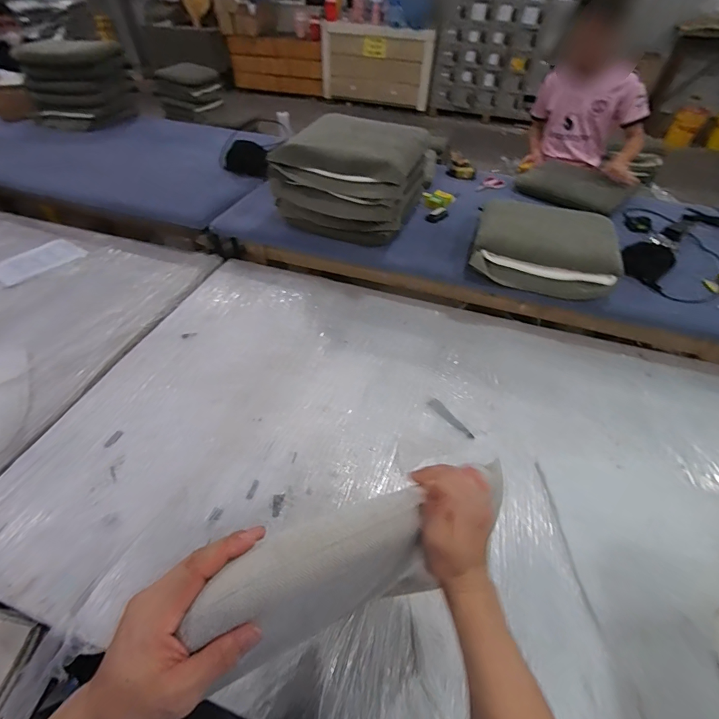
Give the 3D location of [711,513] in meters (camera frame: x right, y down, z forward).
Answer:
(0.727, 0.319, 0.777)

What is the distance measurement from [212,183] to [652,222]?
1983 millimetres

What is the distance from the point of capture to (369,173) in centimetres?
118.8

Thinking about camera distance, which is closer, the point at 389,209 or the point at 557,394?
the point at 557,394

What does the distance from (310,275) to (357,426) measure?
71.5 centimetres

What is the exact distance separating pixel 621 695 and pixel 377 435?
25.61 inches

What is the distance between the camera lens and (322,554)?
33.2 cm

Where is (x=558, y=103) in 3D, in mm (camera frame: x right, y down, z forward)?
(983, -1264, 1855)

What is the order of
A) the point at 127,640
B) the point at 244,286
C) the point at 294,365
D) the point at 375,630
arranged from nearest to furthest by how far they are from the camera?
1. the point at 127,640
2. the point at 375,630
3. the point at 294,365
4. the point at 244,286

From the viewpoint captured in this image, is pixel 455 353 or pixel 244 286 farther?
pixel 244 286

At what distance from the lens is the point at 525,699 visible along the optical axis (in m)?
0.337

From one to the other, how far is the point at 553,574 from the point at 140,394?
1.118m

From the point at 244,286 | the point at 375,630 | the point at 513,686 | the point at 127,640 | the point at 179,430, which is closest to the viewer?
the point at 127,640

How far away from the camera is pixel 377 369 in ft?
3.825

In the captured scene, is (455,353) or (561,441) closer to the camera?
(561,441)

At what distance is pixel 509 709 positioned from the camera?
1.100ft

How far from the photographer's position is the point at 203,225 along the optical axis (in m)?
1.513

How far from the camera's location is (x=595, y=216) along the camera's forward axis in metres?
1.267

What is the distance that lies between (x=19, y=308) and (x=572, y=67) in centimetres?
250.0

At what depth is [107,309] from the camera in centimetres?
130.8

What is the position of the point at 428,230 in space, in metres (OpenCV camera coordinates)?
(0.276, -0.518, 1.507)

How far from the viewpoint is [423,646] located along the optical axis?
694 mm

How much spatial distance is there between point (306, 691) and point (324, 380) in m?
0.690
